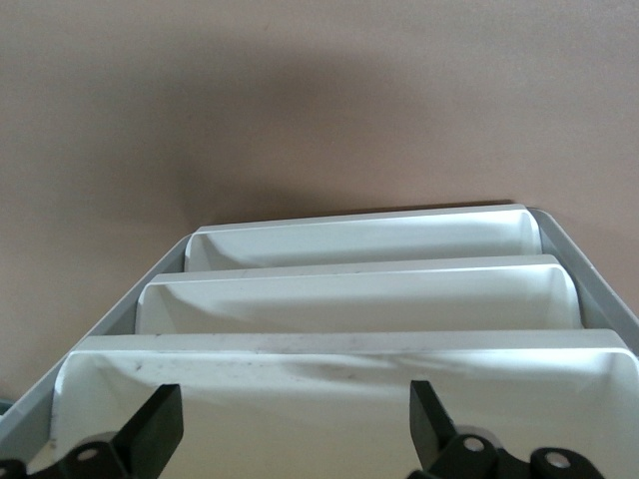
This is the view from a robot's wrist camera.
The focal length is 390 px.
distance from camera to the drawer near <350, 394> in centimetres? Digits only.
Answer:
17.4
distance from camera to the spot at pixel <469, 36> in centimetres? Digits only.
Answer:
23.0
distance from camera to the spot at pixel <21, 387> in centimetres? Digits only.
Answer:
49.7
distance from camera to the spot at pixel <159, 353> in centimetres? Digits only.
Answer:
18.5
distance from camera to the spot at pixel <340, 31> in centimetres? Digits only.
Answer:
23.9
